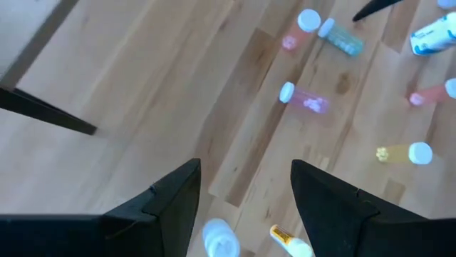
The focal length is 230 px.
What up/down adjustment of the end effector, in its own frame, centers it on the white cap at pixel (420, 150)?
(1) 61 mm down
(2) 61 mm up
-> 1
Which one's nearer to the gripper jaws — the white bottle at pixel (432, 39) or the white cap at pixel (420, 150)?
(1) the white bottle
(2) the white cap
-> 2
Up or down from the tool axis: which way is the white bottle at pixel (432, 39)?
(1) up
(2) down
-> 1
